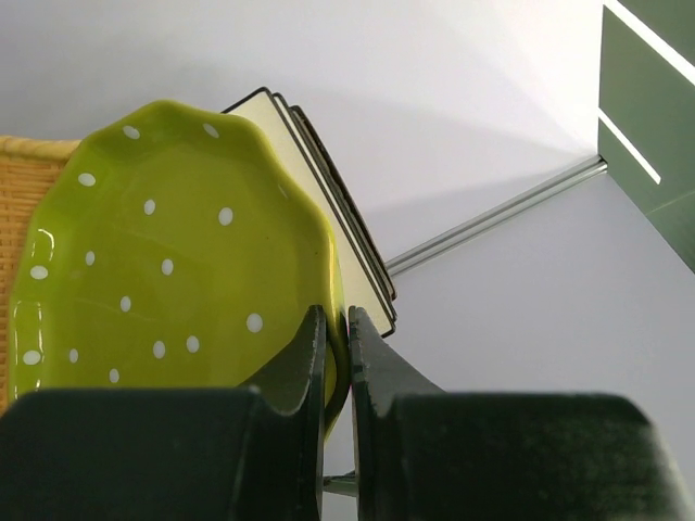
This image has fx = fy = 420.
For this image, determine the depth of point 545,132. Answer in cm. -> 74.3
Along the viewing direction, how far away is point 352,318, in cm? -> 13.0
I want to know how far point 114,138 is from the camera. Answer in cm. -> 19.3
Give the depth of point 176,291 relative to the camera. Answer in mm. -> 187
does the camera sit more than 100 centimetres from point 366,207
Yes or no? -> No
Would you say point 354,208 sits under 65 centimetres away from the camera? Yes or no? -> Yes
